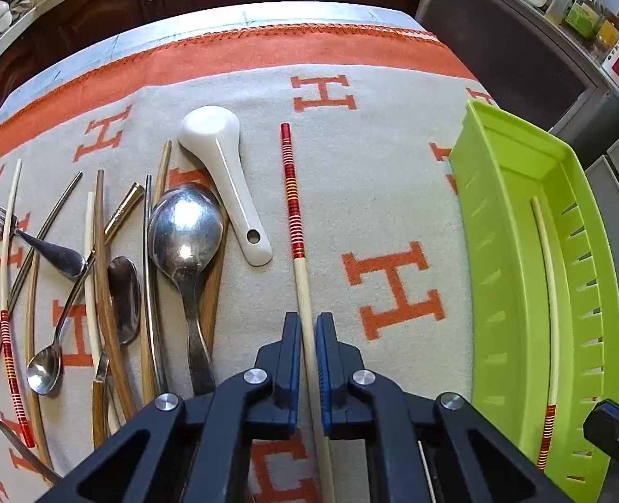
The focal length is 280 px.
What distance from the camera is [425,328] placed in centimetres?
13.1

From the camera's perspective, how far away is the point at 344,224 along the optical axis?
14.8 centimetres

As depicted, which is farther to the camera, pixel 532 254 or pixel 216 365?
pixel 532 254

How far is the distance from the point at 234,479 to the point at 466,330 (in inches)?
5.26

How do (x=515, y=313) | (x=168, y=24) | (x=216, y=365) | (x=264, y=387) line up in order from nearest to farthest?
(x=264, y=387)
(x=515, y=313)
(x=216, y=365)
(x=168, y=24)

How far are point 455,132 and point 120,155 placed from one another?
0.808ft

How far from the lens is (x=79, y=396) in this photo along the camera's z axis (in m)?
0.10

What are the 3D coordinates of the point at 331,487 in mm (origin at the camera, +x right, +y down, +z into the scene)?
(11, 110, 98)

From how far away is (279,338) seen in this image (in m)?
0.12

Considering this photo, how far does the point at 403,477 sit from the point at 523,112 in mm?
669

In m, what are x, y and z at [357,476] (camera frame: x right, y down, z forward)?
(0.023, 0.106, 0.102)

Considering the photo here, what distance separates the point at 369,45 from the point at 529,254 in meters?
0.24

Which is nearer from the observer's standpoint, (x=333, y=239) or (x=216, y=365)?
(x=216, y=365)

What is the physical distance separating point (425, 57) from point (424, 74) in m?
0.04

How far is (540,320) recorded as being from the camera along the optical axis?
0.13 meters

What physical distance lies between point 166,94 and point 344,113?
0.14 metres

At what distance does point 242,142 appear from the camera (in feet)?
0.53

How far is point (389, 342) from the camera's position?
12.7cm

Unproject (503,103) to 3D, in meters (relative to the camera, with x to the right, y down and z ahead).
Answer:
(0.438, -0.331, 0.461)

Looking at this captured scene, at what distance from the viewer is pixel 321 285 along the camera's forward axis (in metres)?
0.14

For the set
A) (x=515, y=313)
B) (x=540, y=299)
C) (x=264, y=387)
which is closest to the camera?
(x=264, y=387)

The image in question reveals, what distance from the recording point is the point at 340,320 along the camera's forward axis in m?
0.13
